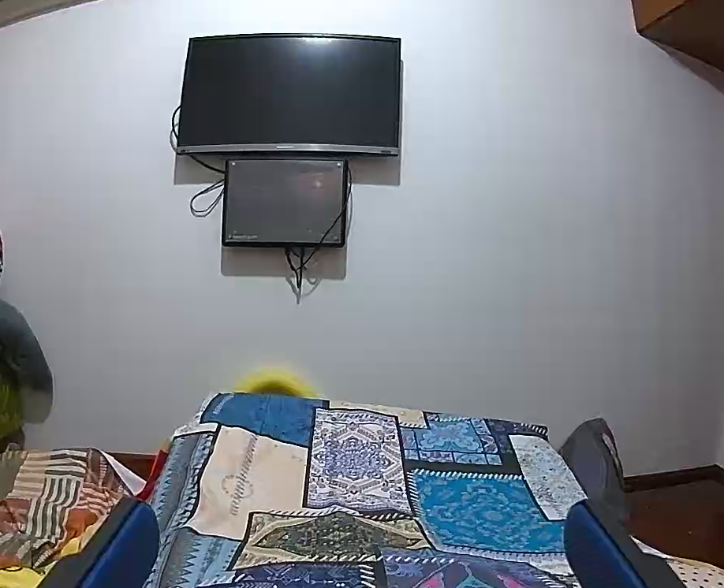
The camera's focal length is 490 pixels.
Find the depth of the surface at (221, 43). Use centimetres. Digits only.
149
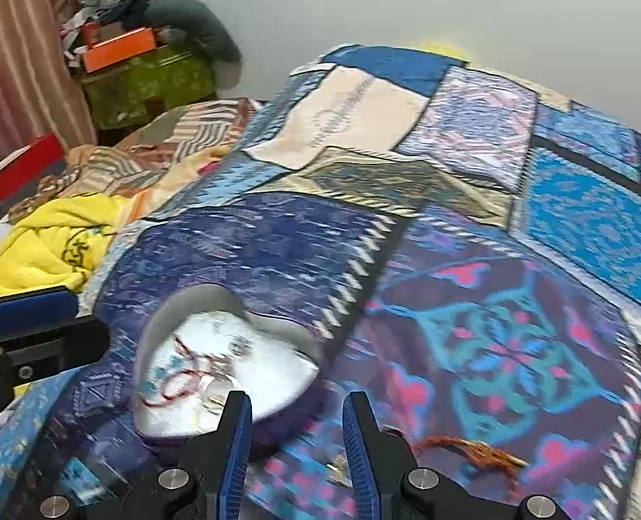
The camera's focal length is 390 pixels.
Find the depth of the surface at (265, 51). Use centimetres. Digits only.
152
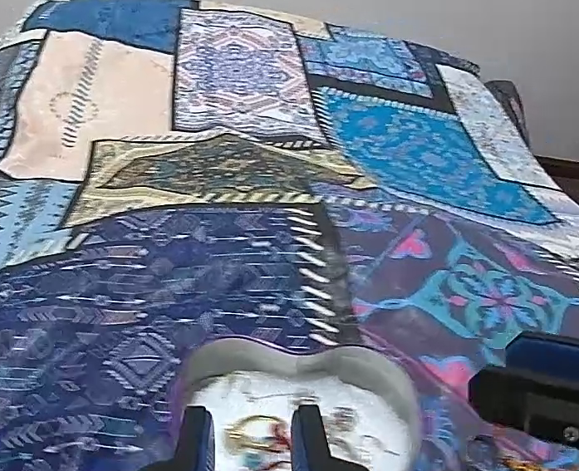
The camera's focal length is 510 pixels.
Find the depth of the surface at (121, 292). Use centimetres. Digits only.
25
